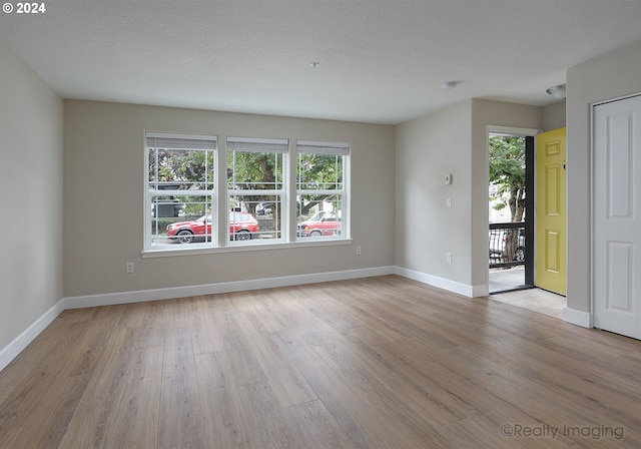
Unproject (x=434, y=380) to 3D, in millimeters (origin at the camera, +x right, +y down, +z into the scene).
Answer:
(752, 1030, 2340)

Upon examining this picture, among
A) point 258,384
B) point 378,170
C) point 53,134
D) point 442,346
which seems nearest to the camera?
point 258,384

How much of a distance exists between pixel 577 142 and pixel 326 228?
3.30 metres

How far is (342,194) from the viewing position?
556 centimetres

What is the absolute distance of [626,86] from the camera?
290 cm

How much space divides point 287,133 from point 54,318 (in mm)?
3511

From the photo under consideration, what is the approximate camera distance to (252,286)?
4891mm

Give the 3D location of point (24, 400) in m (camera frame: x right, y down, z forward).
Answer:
(-1.80, 1.07, 2.15)

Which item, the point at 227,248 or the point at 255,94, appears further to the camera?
the point at 227,248

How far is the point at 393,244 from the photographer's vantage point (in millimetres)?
5863

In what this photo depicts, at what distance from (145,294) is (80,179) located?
1.53 metres

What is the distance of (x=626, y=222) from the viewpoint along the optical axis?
2.98m

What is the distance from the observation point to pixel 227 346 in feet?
9.68

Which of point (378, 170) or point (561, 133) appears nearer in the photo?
point (561, 133)

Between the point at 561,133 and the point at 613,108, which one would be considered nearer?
the point at 613,108

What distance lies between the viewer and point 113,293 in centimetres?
425

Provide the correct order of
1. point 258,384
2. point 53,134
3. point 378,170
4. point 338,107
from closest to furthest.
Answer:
point 258,384, point 53,134, point 338,107, point 378,170

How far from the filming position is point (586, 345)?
2.89m

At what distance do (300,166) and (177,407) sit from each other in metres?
3.77

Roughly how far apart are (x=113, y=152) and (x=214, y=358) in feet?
9.57

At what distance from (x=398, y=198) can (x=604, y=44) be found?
10.8ft

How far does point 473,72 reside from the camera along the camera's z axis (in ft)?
11.1

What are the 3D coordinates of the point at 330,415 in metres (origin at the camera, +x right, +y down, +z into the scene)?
(0.05, 1.06, 1.97)
